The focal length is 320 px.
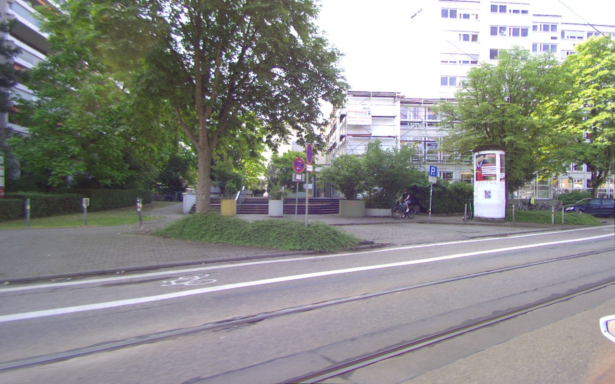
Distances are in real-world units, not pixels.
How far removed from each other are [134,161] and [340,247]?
16.5m

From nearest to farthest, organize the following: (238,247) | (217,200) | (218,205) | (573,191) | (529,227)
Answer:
(238,247), (529,227), (218,205), (217,200), (573,191)

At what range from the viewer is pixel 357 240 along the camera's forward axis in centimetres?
984

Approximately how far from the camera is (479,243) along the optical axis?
412 inches

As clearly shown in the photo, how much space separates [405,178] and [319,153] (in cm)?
1069

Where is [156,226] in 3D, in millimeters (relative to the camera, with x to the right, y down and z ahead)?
(-5752, 1163, 11839)

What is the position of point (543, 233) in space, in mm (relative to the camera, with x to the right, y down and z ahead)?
(9898, 1614, 13378)

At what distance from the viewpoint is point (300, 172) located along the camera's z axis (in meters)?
27.4

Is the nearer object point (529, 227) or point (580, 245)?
point (580, 245)

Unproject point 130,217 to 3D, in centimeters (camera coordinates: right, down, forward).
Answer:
(-863, 105, 1522)

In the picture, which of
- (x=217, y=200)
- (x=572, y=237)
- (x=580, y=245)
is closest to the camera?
(x=580, y=245)

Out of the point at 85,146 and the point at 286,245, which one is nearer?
the point at 286,245

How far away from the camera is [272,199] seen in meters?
24.9

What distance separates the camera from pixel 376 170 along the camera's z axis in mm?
20267

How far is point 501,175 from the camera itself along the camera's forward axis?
18.1 metres

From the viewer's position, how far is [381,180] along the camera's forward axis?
785 inches

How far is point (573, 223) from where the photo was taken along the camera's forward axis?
1770 cm

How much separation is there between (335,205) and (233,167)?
1204 centimetres

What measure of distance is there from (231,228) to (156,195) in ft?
55.2

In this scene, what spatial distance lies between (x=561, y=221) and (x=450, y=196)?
6615 mm

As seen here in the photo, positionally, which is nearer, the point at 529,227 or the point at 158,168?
the point at 529,227

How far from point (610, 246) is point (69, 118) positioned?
24054 millimetres

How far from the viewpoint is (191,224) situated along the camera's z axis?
1299cm
